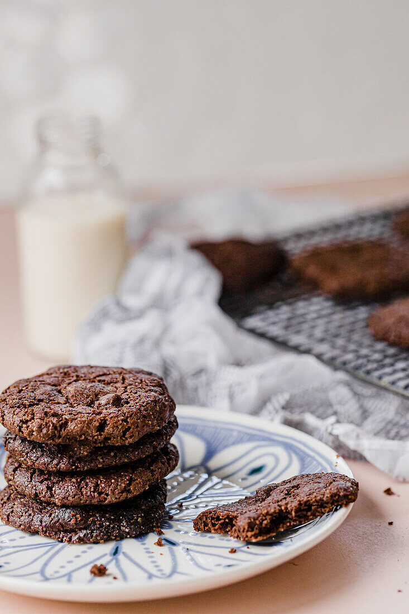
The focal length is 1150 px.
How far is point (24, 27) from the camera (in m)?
0.957
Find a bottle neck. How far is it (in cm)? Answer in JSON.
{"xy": [68, 139], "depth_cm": 68.8}
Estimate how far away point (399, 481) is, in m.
0.552
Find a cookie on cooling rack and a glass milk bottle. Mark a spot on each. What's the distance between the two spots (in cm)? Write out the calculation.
Cookie on cooling rack: at (243, 262), depth ≈ 72.9 cm
Glass milk bottle: at (68, 233), depth ≈ 68.4 cm
Offset across the image ≈ 10.6 cm
Depth offset = 72.9 − 68.4 = 4.5 cm
Total distance = √(offset across the image² + depth offset²) = √(10.6² + 4.5²) = 11.5 cm
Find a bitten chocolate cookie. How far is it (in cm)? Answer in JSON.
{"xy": [279, 505], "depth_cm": 48.3}
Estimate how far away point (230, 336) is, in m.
0.656
